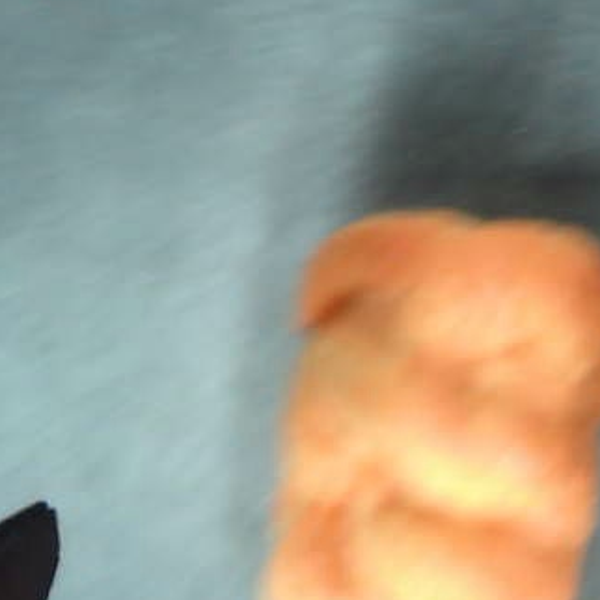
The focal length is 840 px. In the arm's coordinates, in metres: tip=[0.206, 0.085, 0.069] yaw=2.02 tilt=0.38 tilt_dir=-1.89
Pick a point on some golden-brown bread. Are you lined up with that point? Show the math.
Golden-brown bread: pixel (442, 477)
Going straight down, the gripper lands at: (375, 519)
Offset right in the picture ≈ 0.010 m
Offset up in the picture ≈ 0.007 m
Picture right, in the arm's axes = (cos(yaw), sin(yaw)) = (cos(2.02), sin(2.02)) = (-0.434, 0.901)
Picture up, in the arm's axes = (-sin(yaw), cos(yaw)) = (-0.901, -0.434)
Move = offset right × picture right + offset up × picture up = 0.010 × (-0.434, 0.901) + 0.007 × (-0.901, -0.434) = (-0.011, 0.006) m
Goal = tip + move = (0.206, 0.085) + (-0.011, 0.006) = (0.195, 0.091) m
Distance to move = √((-0.011)² + 0.006²) = 0.013 m
Lined up (within 0.02 m)? 0.013 < 0.02, so yes
